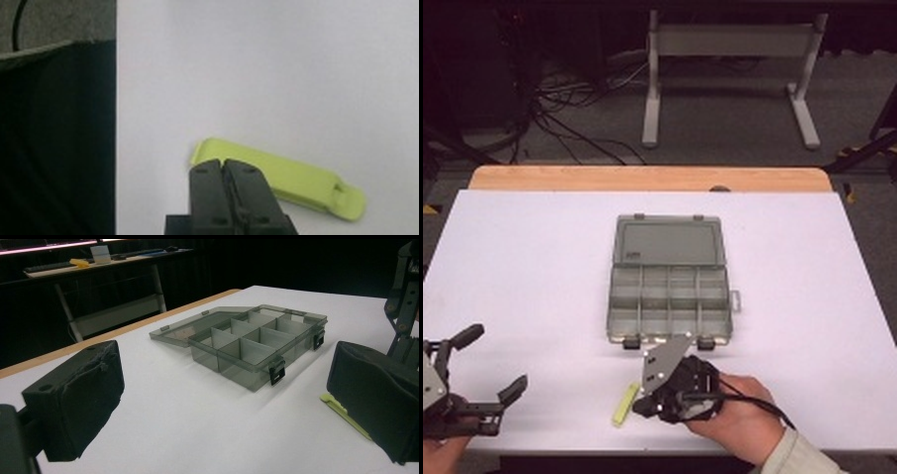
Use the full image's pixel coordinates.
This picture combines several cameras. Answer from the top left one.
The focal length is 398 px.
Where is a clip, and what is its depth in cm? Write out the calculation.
Position in the image: (279, 179)
Edge pixels: (194, 147), (365, 205)
Size in pixels = √((365 - 194)² + (205 - 147)²) = 181 px
Actual size ≈ 6.9 cm
Depth = focal length × actual size / size in pixels = 398 × 6.9 / 181 = 15.2 cm
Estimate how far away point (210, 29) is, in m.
0.186
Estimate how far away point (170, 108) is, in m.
0.173
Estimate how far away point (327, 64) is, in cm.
17.6
